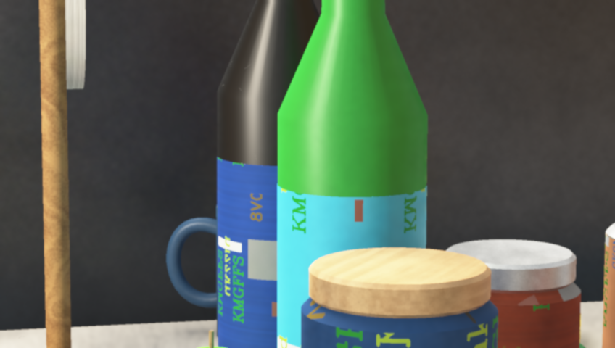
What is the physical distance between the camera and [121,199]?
1.34 meters

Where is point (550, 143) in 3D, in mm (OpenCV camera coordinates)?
(192, -24, 1410)

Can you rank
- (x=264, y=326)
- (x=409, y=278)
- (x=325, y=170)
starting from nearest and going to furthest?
(x=409, y=278)
(x=325, y=170)
(x=264, y=326)

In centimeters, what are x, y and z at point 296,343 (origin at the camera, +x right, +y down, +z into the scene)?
(-0.5, 8.5, 89.6)

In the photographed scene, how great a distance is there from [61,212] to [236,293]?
12.0 cm

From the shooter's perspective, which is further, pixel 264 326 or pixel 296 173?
pixel 264 326

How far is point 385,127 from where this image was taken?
0.87 metres

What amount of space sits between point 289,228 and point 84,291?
48.7 centimetres

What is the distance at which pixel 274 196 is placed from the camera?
97.0 cm

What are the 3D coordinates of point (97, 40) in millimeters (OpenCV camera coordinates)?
(-156, -99, 1321)

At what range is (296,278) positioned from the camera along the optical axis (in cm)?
89.1

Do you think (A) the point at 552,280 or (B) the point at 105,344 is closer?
(A) the point at 552,280

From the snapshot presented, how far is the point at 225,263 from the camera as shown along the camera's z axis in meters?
0.99

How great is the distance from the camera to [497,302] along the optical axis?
0.91 metres

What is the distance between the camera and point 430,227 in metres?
1.40

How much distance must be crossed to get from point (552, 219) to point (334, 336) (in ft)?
2.23

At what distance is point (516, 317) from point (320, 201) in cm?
12.1

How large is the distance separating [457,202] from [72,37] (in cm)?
40.0

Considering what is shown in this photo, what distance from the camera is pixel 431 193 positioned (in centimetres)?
139.5

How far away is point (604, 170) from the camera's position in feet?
4.67

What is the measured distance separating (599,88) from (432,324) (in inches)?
27.13

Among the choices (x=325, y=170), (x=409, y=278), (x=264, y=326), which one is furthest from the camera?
(x=264, y=326)
